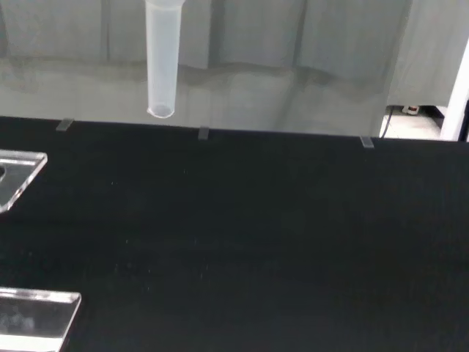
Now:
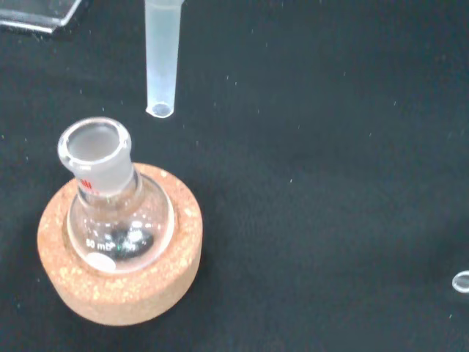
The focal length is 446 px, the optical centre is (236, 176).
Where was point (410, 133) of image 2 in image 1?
out of view
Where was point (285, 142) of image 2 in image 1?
out of view
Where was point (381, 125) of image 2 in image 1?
out of view
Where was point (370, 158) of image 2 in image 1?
out of view
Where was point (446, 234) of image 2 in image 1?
out of view
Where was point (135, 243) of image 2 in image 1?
out of view
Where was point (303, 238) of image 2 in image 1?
out of view
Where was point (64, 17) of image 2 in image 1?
out of view
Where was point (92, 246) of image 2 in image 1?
out of view
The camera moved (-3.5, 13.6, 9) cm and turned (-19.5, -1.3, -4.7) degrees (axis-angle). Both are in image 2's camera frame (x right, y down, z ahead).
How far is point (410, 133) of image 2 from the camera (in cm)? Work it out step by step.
In image 1: out of view, so can't triangulate
Depth ≈ 32.4 cm
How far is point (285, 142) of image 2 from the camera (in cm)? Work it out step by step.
In image 1: out of view, so can't triangulate
Depth ≈ 30.6 cm
